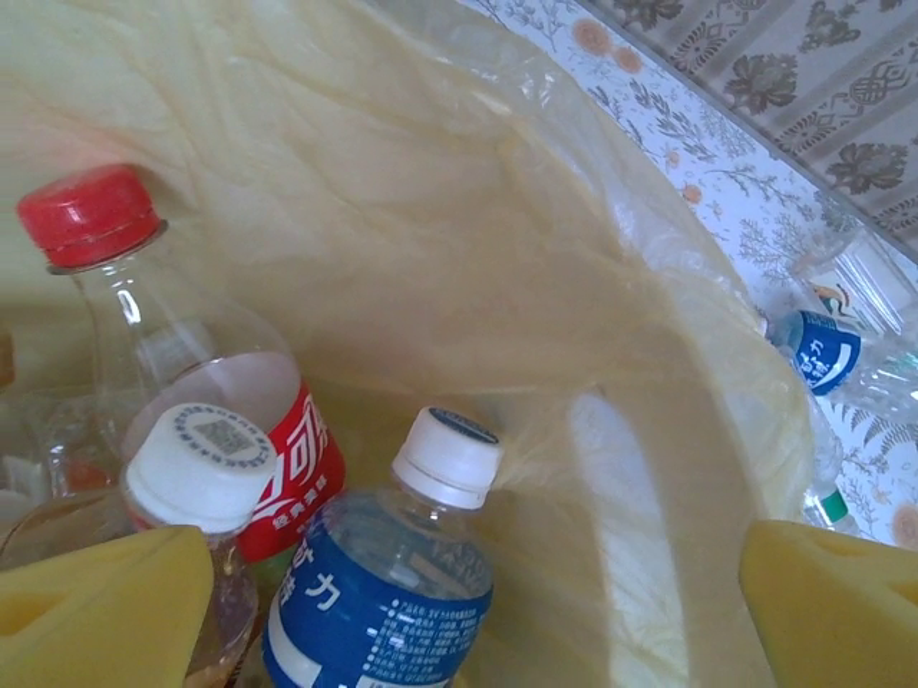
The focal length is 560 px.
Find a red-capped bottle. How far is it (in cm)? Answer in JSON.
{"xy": [177, 343], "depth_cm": 17.5}
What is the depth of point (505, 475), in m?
0.17
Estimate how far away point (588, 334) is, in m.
0.12
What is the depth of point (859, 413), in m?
0.51
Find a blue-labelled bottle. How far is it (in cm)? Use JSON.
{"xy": [380, 605], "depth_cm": 15.0}
